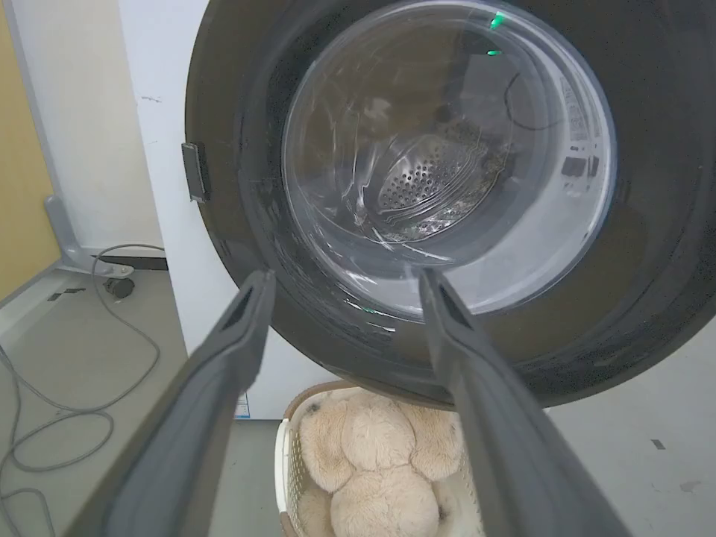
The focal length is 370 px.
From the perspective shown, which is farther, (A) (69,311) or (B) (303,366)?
(A) (69,311)

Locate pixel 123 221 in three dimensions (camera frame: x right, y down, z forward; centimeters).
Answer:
(-63.5, -12.8, 96.6)

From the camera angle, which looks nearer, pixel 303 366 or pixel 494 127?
pixel 494 127

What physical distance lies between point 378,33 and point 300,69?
0.284 feet

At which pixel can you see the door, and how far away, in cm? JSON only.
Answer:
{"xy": [446, 148], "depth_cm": 44.0}

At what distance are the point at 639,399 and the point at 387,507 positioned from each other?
0.621 m

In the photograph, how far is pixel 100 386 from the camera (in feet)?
2.276

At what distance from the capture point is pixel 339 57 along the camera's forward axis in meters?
0.362

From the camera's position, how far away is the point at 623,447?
64.0 cm

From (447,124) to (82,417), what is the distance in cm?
76.9

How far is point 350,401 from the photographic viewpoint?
0.527 metres

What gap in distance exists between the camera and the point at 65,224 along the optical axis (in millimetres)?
922

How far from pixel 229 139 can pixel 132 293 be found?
79.1cm

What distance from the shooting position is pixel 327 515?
0.473 m

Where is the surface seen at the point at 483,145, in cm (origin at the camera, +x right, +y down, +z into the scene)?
(15.2, -14.8, 43.5)

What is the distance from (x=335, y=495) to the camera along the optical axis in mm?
472

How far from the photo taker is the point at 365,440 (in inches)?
18.57

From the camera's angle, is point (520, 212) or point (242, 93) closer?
point (242, 93)
